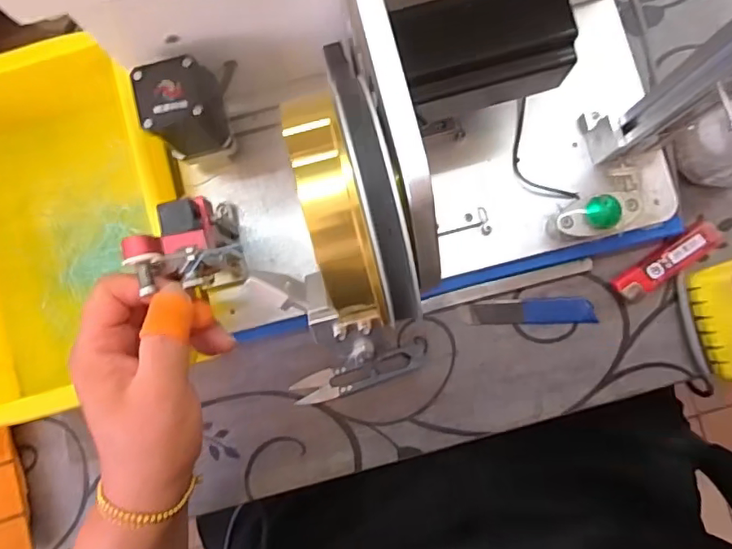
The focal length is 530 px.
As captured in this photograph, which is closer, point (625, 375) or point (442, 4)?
point (442, 4)

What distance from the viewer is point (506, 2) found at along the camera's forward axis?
311 millimetres

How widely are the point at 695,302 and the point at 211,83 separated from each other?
0.371 m

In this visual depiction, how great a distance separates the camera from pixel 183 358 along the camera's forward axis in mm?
269

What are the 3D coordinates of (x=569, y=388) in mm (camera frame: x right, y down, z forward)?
(154, 87, 408)

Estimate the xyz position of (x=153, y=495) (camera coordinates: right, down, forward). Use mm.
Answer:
(-112, 117, 279)

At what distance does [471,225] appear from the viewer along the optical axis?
15.34 inches

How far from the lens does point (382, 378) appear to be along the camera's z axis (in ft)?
1.339

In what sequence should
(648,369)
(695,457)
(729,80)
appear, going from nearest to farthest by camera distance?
(729,80)
(648,369)
(695,457)

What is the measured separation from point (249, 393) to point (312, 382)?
0.050 metres

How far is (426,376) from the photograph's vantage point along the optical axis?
40.9 cm

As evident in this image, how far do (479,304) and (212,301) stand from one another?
20.3 cm

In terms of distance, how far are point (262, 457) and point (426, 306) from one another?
0.174 meters

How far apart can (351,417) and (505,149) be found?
0.235m

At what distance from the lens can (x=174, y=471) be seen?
0.905 ft

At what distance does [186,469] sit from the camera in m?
0.290

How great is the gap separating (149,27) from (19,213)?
0.225 metres

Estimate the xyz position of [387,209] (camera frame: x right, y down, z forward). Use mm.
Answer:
(9, -26, 211)

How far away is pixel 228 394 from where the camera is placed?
0.414 meters

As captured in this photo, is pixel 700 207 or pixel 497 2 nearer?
pixel 497 2

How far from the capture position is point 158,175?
0.362 meters

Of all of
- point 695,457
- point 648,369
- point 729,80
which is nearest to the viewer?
point 729,80
